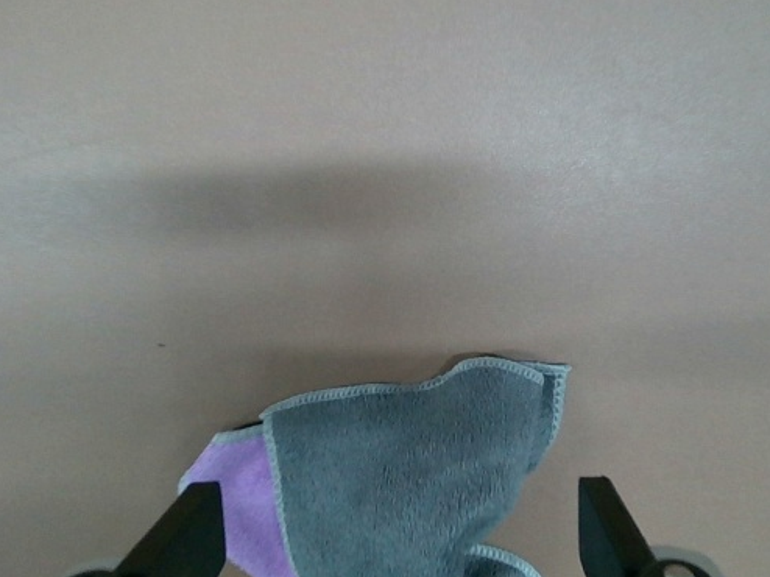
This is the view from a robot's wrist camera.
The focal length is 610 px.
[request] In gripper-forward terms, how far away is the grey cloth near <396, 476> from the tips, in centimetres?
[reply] Around 8.8 cm
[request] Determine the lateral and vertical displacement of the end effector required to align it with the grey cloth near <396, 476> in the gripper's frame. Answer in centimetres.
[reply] 0.8 cm left, 4.0 cm down
